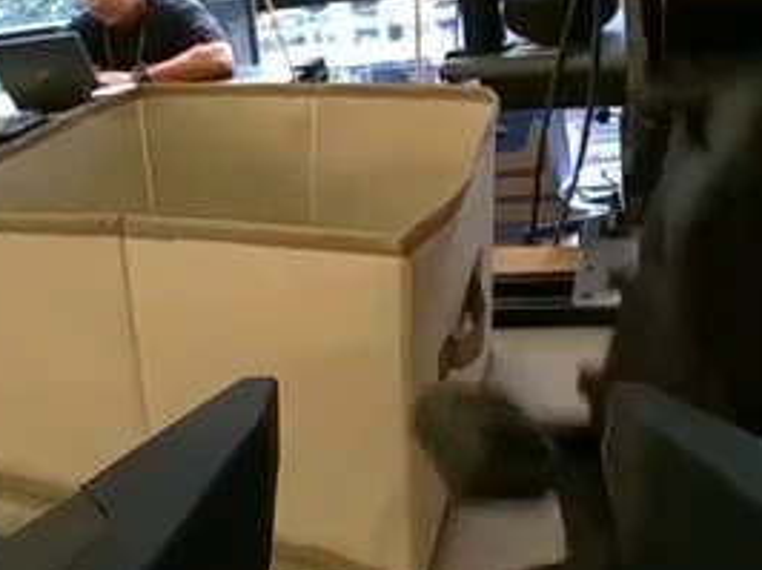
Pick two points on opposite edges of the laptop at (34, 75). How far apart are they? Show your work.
True span ≈ 28.0 cm
Endpoints: (0, 82), (93, 66)
Apparent span = sqrt((93 - 0)^2 + (82 - 66)^2) = 94 px
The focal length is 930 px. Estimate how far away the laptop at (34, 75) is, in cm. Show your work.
Distance = focal length * true span / apparent span = 930 * 28.0 / 94 = 277.0 cm
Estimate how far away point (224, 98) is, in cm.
72.5
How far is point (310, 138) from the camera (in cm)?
71.1
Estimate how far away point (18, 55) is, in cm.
262.8
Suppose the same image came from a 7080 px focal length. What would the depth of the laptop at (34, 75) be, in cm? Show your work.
Distance = focal length * true span / apparent span = 7080 * 28.0 / 94 = 2108.9 cm
